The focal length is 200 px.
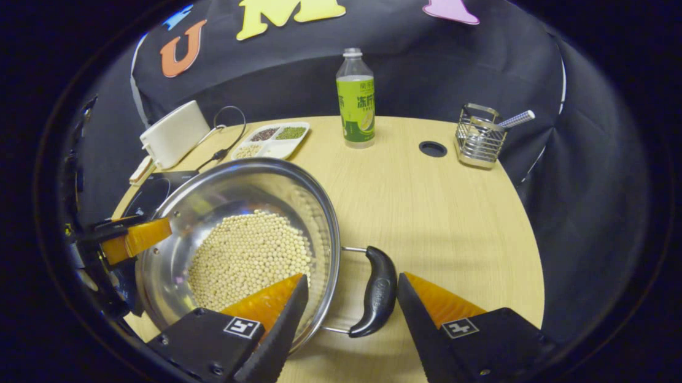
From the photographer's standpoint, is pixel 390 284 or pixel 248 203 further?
pixel 248 203

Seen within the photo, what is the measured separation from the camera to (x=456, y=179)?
11.26 inches

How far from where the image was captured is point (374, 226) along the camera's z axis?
0.797 feet

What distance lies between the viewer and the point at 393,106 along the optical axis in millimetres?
525

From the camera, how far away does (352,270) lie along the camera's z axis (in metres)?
0.202

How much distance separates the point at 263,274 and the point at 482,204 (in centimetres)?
31.7

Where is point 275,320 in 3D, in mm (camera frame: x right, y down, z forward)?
(-35, 74, 76)

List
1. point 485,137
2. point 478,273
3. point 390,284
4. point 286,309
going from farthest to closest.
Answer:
point 485,137 > point 478,273 > point 390,284 > point 286,309

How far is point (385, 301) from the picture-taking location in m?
0.119

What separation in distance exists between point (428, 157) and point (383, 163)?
8.9cm

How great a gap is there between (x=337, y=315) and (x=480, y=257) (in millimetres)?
185

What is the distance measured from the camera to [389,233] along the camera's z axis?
0.761 ft

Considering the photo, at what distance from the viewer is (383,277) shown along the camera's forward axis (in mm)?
134

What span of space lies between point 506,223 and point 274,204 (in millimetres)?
330

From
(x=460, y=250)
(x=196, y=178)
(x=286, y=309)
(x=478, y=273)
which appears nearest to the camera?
(x=286, y=309)

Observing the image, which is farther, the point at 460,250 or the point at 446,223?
the point at 446,223

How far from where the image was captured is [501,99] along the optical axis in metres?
0.393

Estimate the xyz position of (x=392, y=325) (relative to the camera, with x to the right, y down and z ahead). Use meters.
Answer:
(0.050, 0.150, 0.149)

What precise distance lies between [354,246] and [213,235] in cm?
19.8

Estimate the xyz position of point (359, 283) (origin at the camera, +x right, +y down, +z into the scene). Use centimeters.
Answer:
(1.9, 11.1, 18.9)

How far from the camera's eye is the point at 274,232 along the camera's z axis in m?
0.231

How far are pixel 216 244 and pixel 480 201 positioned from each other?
39.1 centimetres

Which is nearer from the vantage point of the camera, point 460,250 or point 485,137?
point 460,250
